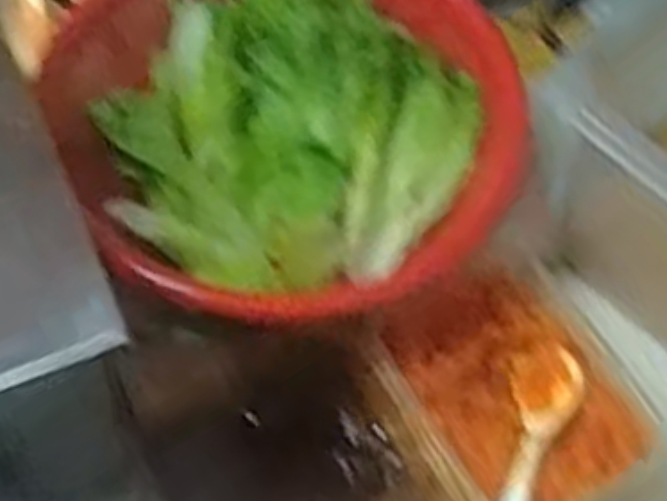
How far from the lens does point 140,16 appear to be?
766 millimetres

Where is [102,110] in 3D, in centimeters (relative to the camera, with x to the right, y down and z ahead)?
(-14.3, -8.7, 73.1)

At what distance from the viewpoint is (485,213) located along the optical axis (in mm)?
701

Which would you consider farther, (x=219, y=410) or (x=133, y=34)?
(x=133, y=34)

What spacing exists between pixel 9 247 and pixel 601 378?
0.337 meters

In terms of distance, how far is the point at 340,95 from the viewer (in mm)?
741

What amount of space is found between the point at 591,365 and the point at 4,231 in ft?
1.113

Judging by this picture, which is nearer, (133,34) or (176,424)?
(176,424)

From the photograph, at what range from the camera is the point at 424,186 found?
2.445 feet

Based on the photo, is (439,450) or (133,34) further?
(133,34)

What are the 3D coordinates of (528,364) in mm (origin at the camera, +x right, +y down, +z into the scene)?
(112, 65, 706)

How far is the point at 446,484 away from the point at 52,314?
0.259 m

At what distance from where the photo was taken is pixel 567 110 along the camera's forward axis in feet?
2.228

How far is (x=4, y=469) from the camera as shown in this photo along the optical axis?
24.36 inches

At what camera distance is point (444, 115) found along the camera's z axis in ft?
2.467

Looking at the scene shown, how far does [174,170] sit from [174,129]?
0.027 metres

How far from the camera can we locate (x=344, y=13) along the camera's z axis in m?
0.751

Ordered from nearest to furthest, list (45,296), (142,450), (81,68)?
(45,296)
(142,450)
(81,68)

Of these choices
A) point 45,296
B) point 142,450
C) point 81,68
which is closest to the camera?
point 45,296

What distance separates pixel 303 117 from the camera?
29.61 inches

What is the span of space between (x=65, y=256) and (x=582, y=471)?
0.982 ft

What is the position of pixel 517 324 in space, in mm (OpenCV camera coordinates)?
(107, 43, 708)

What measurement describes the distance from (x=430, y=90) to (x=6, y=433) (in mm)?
330
